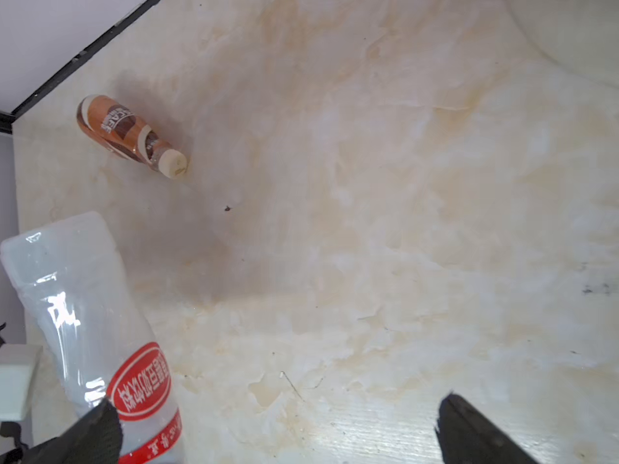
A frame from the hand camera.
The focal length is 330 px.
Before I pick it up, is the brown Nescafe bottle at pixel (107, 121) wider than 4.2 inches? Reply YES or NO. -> NO
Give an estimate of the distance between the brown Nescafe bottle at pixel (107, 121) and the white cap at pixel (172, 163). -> 10.1 centimeters
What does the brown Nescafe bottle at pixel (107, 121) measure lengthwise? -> 16.3 centimeters
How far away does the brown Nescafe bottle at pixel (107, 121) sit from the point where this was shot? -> 41.0 centimeters
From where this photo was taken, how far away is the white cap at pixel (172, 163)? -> 39.5 centimeters
